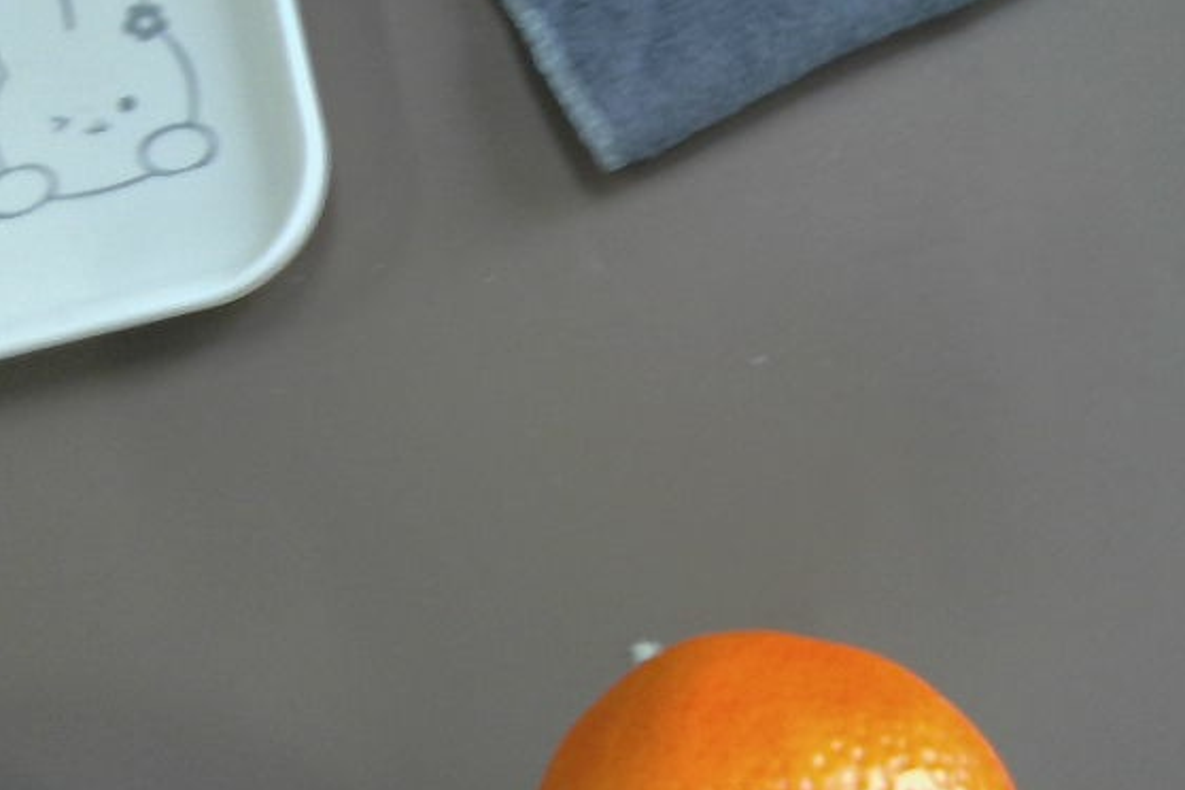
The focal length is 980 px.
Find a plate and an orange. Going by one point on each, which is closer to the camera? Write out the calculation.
Plate: pixel (164, 149), depth: about 23.8 cm
Orange: pixel (750, 746), depth: about 13.4 cm
Depths: 13.4 < 23.8
Closer: orange
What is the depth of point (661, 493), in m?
0.22
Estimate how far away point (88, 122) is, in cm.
23.9
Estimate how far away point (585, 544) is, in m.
0.22
